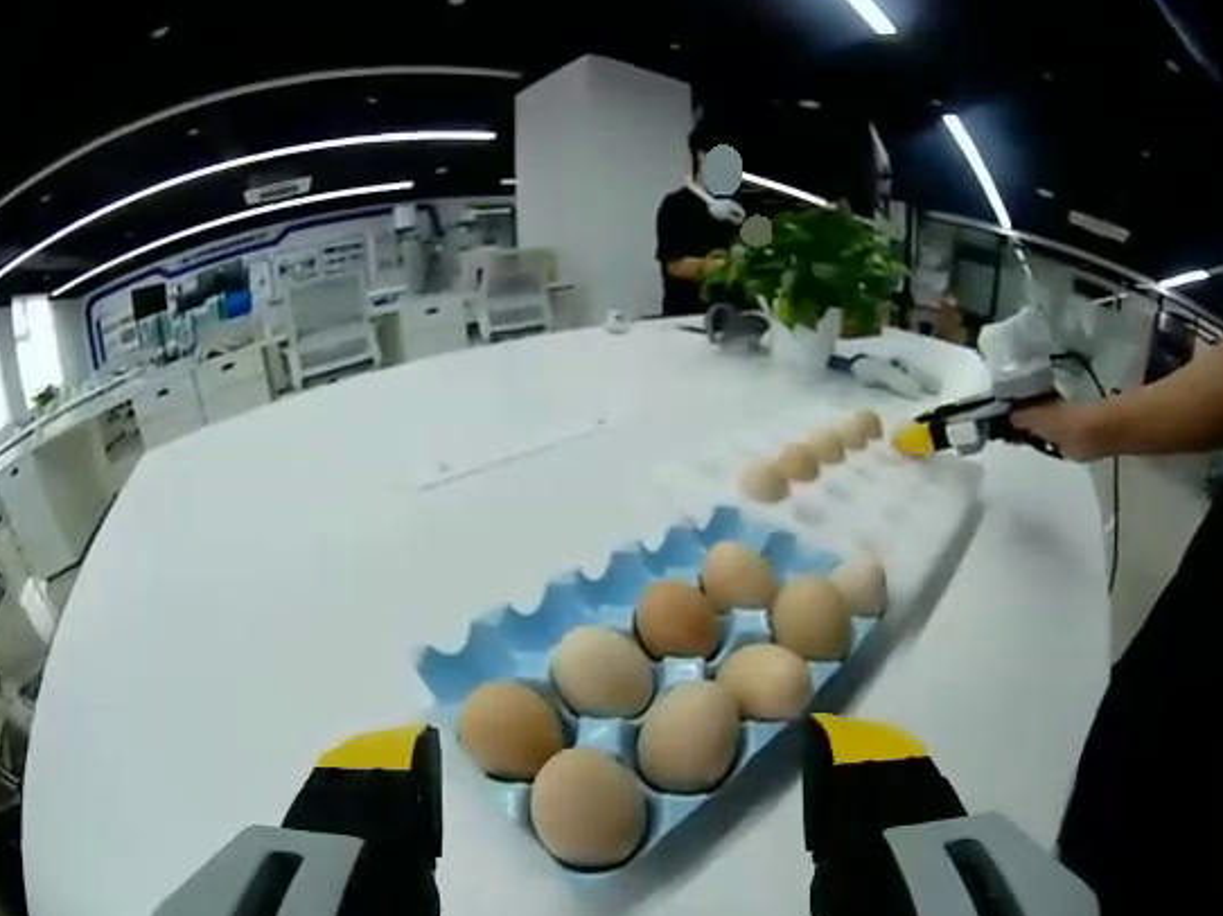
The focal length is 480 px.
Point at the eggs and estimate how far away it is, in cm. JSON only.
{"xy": [601, 671], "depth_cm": 19.4}
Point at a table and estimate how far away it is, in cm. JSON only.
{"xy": [260, 565], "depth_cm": 33.0}
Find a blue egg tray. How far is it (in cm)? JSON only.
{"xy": [553, 623], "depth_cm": 25.6}
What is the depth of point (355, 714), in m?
0.218
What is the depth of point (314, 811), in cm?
6.2
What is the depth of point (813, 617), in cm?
21.4
